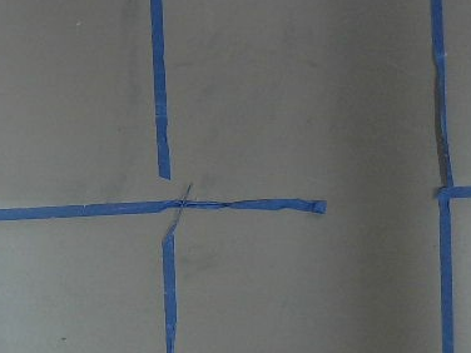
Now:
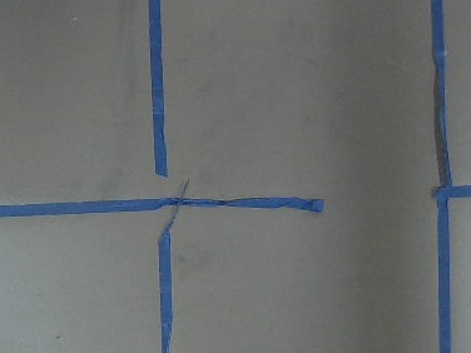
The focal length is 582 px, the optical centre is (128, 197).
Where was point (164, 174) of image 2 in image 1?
[168, 177]
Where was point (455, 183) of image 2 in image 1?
[456, 183]
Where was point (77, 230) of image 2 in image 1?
[81, 233]
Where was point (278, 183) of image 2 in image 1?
[280, 185]
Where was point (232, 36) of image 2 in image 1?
[233, 40]
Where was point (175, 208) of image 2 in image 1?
[179, 210]
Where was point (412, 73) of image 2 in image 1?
[413, 75]
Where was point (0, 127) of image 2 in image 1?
[5, 131]
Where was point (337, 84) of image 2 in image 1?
[338, 86]
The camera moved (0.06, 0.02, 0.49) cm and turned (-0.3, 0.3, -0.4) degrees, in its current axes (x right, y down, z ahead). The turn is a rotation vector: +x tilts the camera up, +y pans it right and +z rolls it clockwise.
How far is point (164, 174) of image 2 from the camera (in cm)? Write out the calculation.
Match in image 1: (168, 177)
Lens distortion: small
Without the rotation = (168, 177) rotated by (0.3, -0.3, 0.4) degrees = (165, 174)
Parallax in x = 165 - 164 = 1 px, too small to triangulate
Depth: about 49.2 cm
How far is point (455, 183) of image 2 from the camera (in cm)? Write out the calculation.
Match in image 1: (456, 183)
Lens distortion: small
Without the rotation = (456, 183) rotated by (0.3, -0.3, 0.4) degrees = (452, 182)
Parallax in x = 452 - 455 = -3 px, too small to triangulate
Depth: about 49.4 cm
